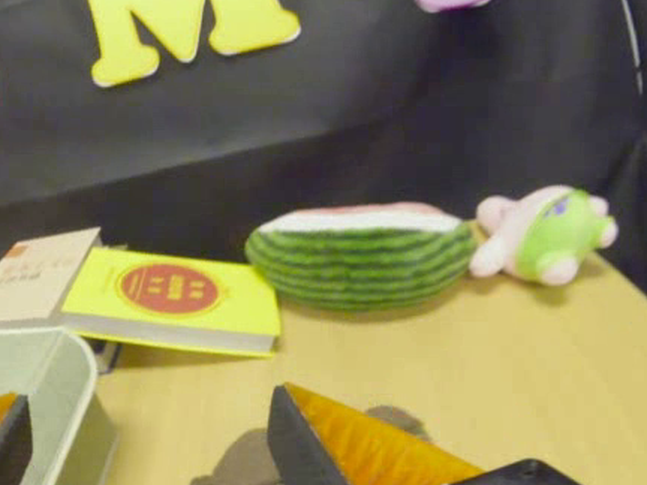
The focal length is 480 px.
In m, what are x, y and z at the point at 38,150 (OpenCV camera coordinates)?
(-0.488, -0.183, 0.717)

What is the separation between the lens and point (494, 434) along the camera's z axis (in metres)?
0.39

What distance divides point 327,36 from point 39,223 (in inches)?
25.13

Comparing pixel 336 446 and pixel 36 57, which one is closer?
pixel 336 446

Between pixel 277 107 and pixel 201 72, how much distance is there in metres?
0.14

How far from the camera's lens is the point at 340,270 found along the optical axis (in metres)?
0.57

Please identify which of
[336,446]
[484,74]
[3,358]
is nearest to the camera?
[336,446]

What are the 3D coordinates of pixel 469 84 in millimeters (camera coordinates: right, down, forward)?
(283, -301, 796)

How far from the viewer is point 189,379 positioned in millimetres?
542

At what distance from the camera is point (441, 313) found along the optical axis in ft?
1.97

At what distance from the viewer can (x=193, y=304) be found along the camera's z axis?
572 millimetres

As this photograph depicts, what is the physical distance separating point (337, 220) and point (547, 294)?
32.0 centimetres

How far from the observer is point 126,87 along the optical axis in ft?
2.32

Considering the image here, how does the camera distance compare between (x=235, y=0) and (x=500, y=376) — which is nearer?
(x=500, y=376)

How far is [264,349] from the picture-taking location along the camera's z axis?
1.836ft

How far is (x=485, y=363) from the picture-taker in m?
0.50

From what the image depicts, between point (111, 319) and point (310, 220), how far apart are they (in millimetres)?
273

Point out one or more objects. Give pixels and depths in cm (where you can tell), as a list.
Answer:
- pale grey-green plastic storage box (75, 466)
- red round emblem (172, 298): 57.0 cm
- beige book (27, 277): 58.4 cm
- green striped plush watermelon slice (361, 255): 54.9 cm
- pale wooden desk (520, 400): 43.0 cm
